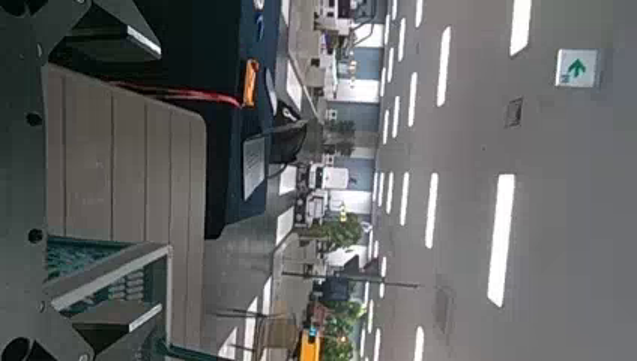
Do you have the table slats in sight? Yes
